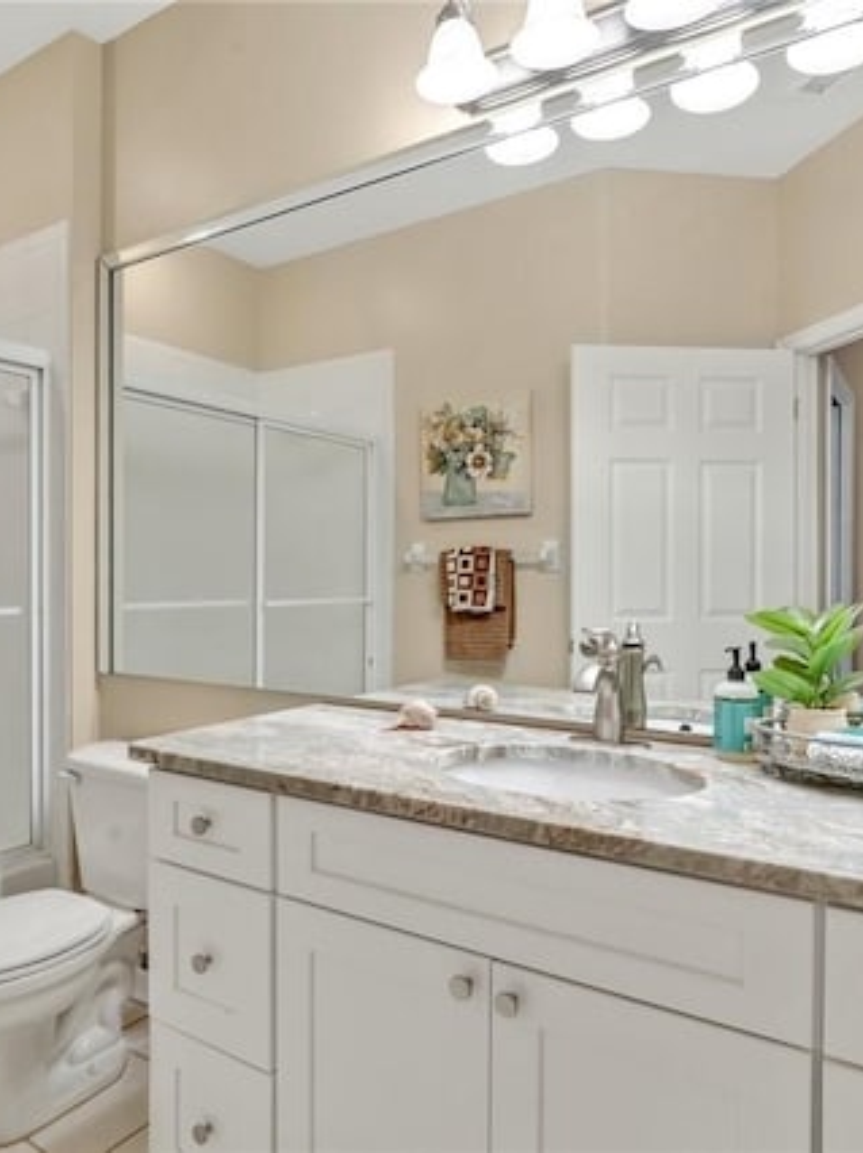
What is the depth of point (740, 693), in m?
1.298
